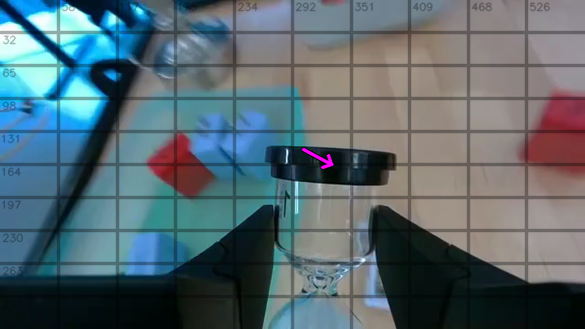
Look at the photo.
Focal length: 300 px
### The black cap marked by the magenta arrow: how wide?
11 mm

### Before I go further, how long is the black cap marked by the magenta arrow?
41 mm

